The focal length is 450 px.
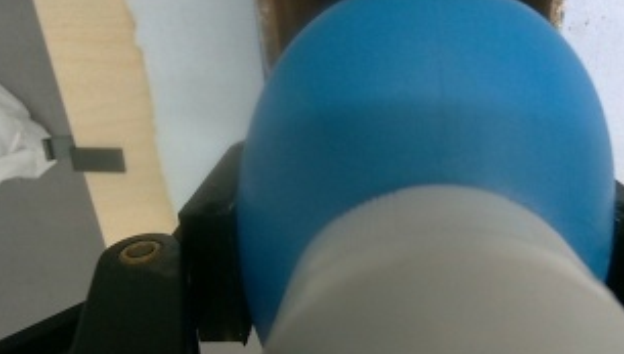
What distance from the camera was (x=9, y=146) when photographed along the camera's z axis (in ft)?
3.68

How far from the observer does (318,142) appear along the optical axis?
0.08 metres

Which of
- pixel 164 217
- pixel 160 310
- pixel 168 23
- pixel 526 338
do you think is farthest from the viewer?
pixel 164 217

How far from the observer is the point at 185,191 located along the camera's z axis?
0.37m

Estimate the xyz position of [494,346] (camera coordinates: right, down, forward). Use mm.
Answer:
(20, 18, 47)

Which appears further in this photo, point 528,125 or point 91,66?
point 91,66

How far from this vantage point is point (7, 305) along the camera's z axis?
4.379 ft

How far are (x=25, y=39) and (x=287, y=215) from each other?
1.20 m

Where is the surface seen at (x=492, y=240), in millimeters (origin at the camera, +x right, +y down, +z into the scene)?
(24, 9, 59)

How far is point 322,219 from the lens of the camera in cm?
7.9

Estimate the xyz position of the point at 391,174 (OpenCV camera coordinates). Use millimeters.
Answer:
(14, 0, 74)

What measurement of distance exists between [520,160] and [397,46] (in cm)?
3.0

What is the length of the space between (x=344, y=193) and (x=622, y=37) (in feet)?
0.99

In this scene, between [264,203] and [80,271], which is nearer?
[264,203]

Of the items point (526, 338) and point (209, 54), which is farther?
point (209, 54)

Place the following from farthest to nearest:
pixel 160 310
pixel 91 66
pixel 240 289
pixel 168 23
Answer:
pixel 91 66
pixel 168 23
pixel 240 289
pixel 160 310

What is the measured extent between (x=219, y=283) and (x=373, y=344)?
5.1 cm

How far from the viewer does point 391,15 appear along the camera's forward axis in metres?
0.08

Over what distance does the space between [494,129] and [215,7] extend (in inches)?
11.02

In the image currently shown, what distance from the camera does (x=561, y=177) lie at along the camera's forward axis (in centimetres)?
7.6

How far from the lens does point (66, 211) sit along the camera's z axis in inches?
47.21

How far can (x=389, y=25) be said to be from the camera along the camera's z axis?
0.268 feet

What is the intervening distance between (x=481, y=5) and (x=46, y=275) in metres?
1.44
